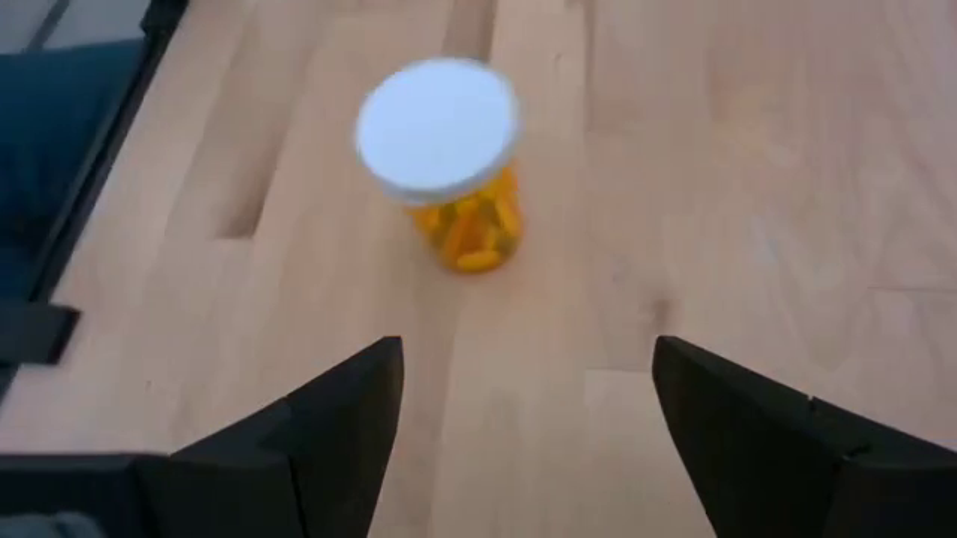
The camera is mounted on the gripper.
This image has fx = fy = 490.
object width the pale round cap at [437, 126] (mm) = 46
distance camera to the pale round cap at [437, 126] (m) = 0.13
